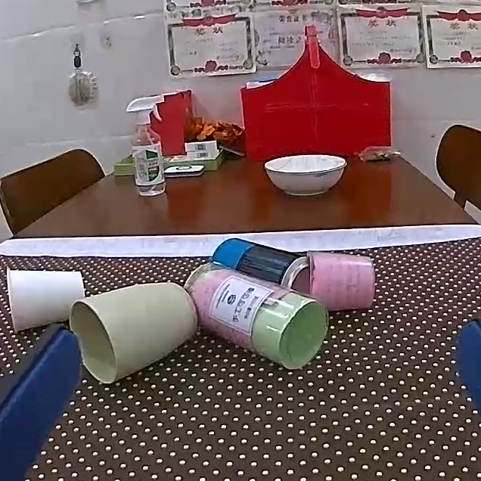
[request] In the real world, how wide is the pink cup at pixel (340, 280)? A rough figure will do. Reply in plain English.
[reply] About 79 mm, judging by the image.
